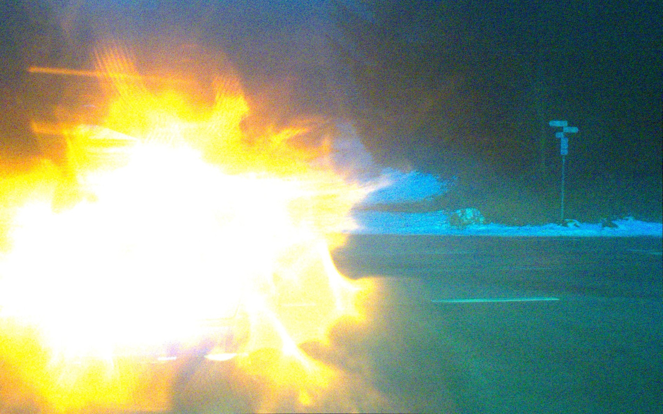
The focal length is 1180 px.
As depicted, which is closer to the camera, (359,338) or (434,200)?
(359,338)

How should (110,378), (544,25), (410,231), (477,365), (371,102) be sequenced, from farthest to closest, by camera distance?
1. (371,102)
2. (544,25)
3. (410,231)
4. (477,365)
5. (110,378)

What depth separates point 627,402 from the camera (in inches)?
314

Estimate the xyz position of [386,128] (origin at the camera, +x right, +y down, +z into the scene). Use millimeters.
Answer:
(2215, -2873, 45718)

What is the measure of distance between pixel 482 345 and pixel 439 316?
2.14 meters

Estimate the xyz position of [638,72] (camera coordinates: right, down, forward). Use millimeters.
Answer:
(10600, -4433, 40536)

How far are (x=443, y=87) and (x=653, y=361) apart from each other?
36460 millimetres

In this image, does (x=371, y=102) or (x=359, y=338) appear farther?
(x=371, y=102)

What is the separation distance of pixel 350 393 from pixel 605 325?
4.48 m

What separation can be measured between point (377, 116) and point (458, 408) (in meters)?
38.2

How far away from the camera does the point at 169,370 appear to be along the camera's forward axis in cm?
772

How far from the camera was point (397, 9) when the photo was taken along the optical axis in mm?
47153

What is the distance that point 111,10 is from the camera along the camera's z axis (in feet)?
160

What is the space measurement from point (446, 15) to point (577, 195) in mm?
15275

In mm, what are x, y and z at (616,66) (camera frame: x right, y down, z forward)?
(11086, -5239, 45647)

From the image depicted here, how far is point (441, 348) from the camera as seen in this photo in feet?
33.4

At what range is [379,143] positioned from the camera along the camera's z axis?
4659 centimetres

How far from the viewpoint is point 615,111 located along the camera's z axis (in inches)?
1628

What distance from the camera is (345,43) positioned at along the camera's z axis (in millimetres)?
47938

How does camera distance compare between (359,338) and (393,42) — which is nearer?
(359,338)

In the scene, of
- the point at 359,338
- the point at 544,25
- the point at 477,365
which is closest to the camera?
the point at 477,365

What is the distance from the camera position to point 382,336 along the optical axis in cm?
1108

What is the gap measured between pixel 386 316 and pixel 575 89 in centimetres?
3225
